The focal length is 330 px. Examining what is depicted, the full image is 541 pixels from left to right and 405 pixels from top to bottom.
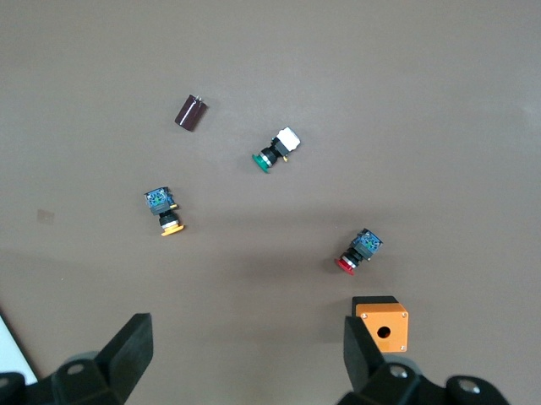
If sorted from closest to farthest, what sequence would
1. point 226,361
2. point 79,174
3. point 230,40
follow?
point 230,40, point 79,174, point 226,361

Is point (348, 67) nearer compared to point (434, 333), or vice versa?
point (348, 67)

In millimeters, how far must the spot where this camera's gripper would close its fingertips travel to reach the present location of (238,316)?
458

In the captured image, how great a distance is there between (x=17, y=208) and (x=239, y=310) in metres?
0.433

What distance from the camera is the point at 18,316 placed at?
601mm

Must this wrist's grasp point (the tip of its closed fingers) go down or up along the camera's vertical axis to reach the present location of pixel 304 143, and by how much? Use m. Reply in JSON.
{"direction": "up", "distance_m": 0.160}

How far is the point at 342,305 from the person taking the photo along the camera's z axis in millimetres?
588

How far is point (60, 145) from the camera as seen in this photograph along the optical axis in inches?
21.88

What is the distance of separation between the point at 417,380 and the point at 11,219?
2.286ft

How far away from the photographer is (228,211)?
22.35 inches

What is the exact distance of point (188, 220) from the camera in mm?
571

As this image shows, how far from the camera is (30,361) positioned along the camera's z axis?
0.613 m

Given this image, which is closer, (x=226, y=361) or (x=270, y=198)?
(x=270, y=198)

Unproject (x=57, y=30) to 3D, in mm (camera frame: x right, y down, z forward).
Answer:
(-351, -283, 529)

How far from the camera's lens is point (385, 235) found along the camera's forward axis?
569mm

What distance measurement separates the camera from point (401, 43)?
1.719ft

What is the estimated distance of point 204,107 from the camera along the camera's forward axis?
533mm

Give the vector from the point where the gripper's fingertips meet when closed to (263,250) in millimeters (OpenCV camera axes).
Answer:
(-6, 22, 413)

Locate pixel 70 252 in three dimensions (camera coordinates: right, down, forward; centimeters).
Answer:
(-36.3, 8.8, 58.3)

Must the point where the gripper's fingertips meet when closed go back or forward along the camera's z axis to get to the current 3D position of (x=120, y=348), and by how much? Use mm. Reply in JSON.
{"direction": "back", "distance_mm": 45}

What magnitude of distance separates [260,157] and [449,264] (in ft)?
1.251

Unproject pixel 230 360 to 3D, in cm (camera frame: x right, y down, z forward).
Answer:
(-7.9, 29.3, 60.7)

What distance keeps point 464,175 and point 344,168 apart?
205 mm

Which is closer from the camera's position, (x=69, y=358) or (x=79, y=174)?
(x=79, y=174)

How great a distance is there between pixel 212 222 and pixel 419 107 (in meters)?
0.399

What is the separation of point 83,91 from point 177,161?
0.194 meters

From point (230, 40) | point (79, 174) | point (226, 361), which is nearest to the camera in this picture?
point (230, 40)
